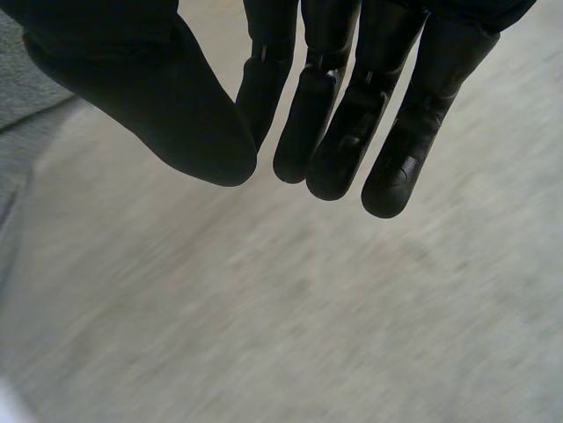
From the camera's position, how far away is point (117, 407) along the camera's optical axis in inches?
18.88

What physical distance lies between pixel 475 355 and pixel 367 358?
15.8cm

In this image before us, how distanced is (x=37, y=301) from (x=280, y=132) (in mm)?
477

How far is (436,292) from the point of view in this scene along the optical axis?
20.89 inches

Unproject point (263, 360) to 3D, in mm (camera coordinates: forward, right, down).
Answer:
(502, -22, 221)

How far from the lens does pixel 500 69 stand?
0.659 meters

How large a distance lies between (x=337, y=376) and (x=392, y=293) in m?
0.149

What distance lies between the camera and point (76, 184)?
591mm

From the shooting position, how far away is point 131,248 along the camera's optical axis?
556 millimetres

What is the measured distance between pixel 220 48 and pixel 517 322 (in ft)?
2.317

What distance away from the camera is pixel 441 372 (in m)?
0.495

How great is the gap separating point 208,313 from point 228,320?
31 millimetres

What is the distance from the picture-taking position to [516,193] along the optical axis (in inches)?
22.81

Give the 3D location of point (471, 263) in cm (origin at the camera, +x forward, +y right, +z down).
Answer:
(54.5, 30.5, 8.6)

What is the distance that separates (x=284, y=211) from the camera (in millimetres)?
579

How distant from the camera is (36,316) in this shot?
518mm

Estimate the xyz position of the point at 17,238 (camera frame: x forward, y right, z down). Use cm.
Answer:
(55.8, -42.5, 4.8)

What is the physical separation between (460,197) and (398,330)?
24.5cm
